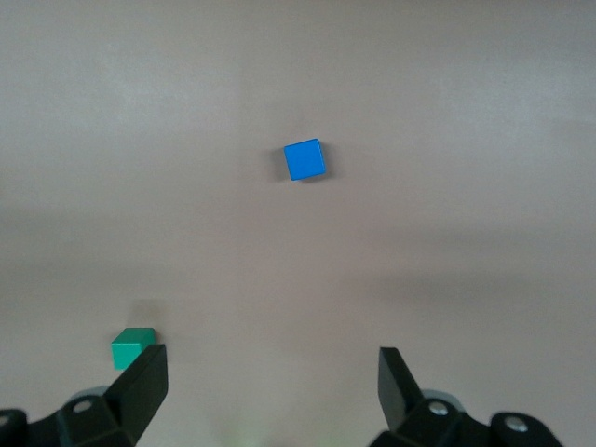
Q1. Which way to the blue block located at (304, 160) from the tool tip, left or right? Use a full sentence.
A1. From the hand's current position, the blue block located at (304, 160) is to the right.

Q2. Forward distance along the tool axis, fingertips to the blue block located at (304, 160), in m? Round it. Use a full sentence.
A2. Ignoring sideways offset, the blue block located at (304, 160) is ahead of the fingertips along the approach axis by 0.36 m.

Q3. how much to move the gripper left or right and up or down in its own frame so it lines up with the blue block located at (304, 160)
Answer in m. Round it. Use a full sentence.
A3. It's 0.02 m right and 0.11 m up in the gripper's frame.

